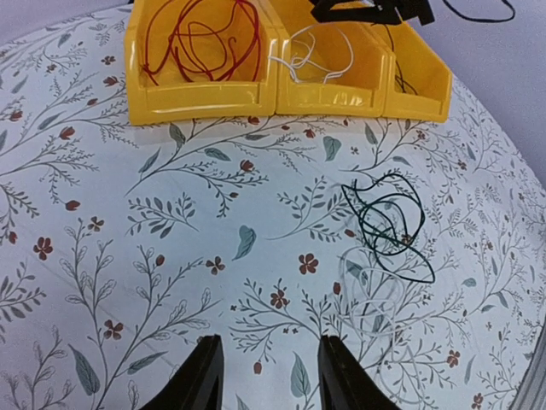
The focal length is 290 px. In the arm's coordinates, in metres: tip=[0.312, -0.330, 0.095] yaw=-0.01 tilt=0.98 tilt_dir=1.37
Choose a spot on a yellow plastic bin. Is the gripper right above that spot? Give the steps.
Yellow plastic bin: at (179, 98)
Spot straight below the gripper: (232, 348)
Offset right in the picture ≈ -0.058 m
Offset up in the picture ≈ 0.169 m
Picture right, in the arm's axes = (cos(yaw), sin(yaw)) = (cos(-0.01), sin(-0.01)) = (1.000, -0.010)
Picture up, in the arm's axes = (-sin(yaw), cos(yaw)) = (0.010, 1.000)
Move = offset right × picture right + offset up × picture up = -0.058 × (1.000, -0.010) + 0.169 × (0.010, 1.000) = (-0.056, 0.170) m
Goal = tip + move = (0.312, -0.330) + (-0.056, 0.170) = (0.256, -0.160) m
Length of the move = √((-0.056)² + 0.170²) = 0.179 m
Lined up (within 0.02 m)? 0.179 ≥ 0.02, so no
